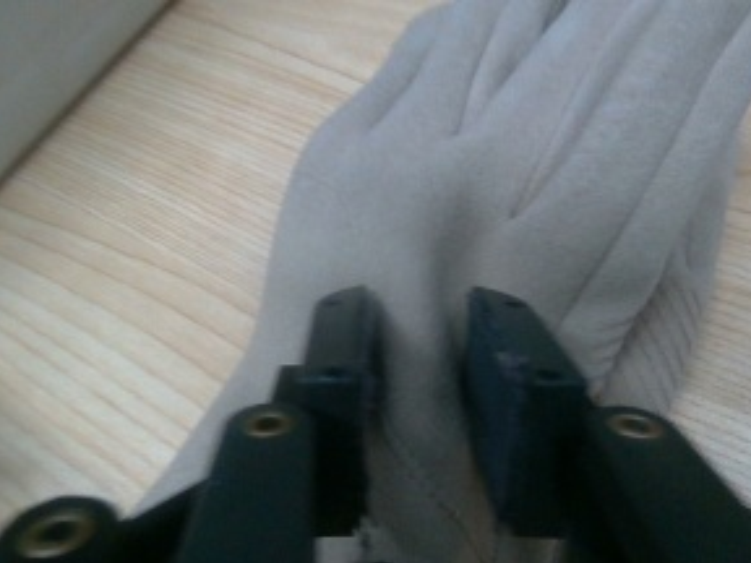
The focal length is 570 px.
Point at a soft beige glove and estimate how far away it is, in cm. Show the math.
Position in the image: (517, 170)
Edges: (294, 172), (690, 347)
Size in the image = √((690 − 294)² + (347 − 172)²) = 433 px
Actual size ≈ 8.9 cm
Distance from the camera = focal length × actual size / size in the image = 570 × 8.9 / 433 = 11.7 cm
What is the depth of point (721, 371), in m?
0.119
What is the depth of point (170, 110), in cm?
19.2
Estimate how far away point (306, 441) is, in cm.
6.6
